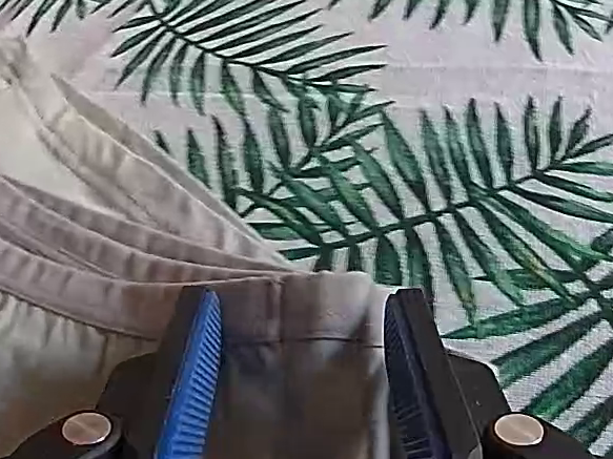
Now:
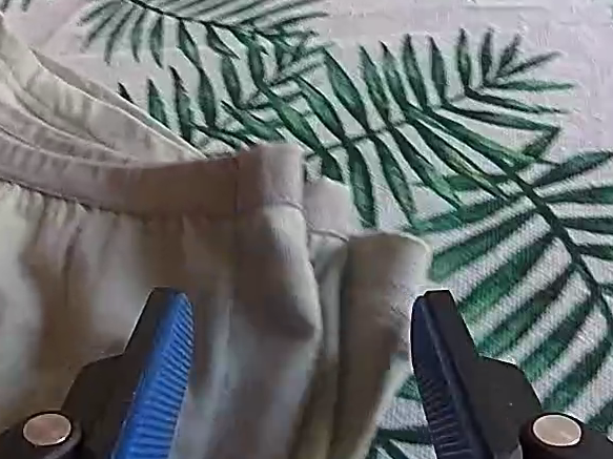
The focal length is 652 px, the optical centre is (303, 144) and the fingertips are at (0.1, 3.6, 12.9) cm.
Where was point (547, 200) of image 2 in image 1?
out of view
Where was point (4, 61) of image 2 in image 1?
[27, 93]
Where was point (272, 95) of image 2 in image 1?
[325, 160]
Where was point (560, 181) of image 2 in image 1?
out of view
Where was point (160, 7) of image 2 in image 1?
[202, 43]
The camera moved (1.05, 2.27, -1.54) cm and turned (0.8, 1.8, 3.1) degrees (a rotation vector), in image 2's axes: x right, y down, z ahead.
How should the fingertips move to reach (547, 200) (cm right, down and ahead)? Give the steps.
Match in image 1: out of view, so can't triangulate
Depth ≈ 16.2 cm
Right of the camera ≈ 6.4 cm
Down from the camera ≈ 1.5 cm
Offset = (right, down, depth) − fingertips = (6.4, 1.5, 16.2) − (0.1, 3.6, 12.9) = (6.3, -2.1, 3.3) cm
Between the fingers? no
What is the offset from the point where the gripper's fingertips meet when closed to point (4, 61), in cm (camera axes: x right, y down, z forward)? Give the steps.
Match in image 1: (27, 93)
Lens distortion: too large to triangulate
Depth ≈ 21.8 cm
Right of the camera ≈ -10.9 cm
Down from the camera ≈ -3.0 cm
Offset = (right, down, depth) − fingertips = (-10.9, -3.0, 21.8) − (0.1, 3.6, 12.9) = (-11.0, -6.6, 8.9) cm
Between the fingers? no
